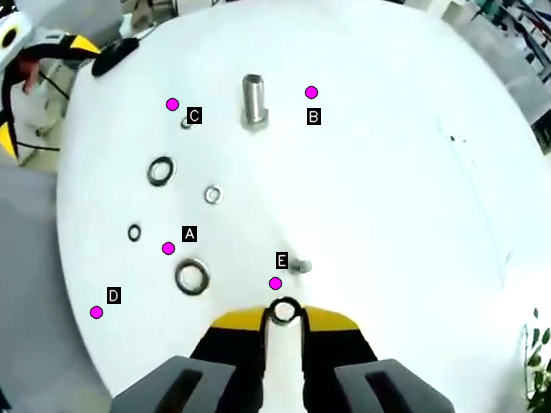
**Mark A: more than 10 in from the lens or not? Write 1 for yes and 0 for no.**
0

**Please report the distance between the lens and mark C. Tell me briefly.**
Mark C appears at a camera distance of 10 in.

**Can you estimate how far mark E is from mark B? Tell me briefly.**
The vector from mark B to mark E has a length of 9 in.

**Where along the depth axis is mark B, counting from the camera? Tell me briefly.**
From the lens, mark B is about 10 in away.

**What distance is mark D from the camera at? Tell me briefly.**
Along the camera's viewing axis, mark D is 7 in out.

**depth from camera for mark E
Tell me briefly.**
Mark E sits 8 in from the camera.

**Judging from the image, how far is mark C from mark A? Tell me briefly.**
The distance of mark C from mark A is about 7 in.

